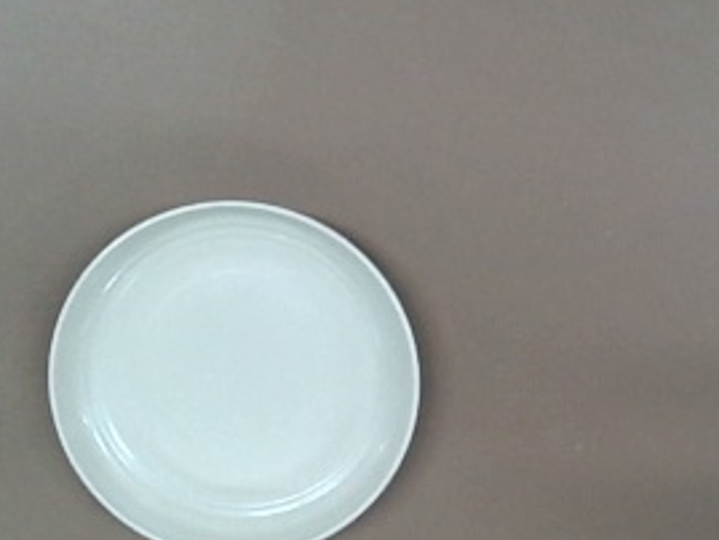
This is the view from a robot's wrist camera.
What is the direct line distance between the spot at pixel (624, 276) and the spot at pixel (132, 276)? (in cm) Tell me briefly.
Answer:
Somewhere around 26.9 centimeters.
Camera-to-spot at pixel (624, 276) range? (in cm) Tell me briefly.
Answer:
56.4 centimeters, roughly.
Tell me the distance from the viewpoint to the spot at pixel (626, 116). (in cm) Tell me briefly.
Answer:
55.2 centimeters, roughly.
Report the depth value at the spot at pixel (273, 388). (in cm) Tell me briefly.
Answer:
Around 58.0 centimeters.
